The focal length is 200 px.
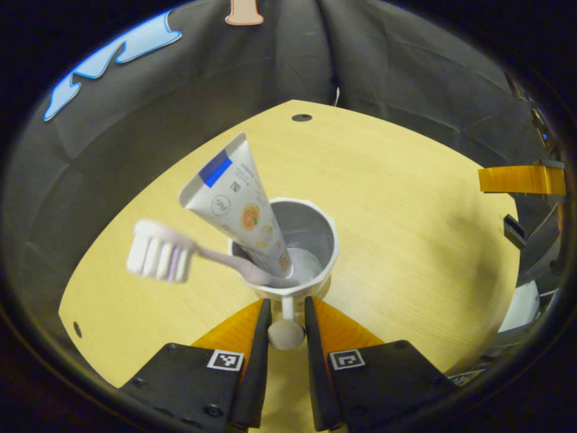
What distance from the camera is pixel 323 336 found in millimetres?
77

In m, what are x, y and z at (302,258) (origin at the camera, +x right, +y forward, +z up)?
(0.014, 0.189, -0.048)

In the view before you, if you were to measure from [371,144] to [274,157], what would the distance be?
222mm

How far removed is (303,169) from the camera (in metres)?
0.341

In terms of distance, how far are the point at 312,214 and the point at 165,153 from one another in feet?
1.457

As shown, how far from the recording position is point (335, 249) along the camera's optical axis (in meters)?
0.126

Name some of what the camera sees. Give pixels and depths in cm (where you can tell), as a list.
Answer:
- pale wooden desktop [409,240]: 24.6 cm
- white-bristled toothbrush [162,258]
- blue band [217,172]
- white ceramic cup [312,231]: 17.1 cm

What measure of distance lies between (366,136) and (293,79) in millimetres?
379

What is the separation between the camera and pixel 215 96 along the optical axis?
38.4cm

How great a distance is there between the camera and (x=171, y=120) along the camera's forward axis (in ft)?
1.138

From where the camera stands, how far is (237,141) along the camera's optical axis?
8.1 centimetres

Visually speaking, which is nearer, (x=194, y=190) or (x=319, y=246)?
(x=194, y=190)

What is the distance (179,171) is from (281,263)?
37.5 centimetres

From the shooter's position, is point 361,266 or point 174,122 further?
point 174,122

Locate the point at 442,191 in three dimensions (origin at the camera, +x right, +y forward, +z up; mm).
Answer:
(318, 294, 59)

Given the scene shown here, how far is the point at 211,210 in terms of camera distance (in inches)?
2.94

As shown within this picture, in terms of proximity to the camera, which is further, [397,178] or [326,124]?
[326,124]

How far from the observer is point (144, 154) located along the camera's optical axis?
0.345 meters
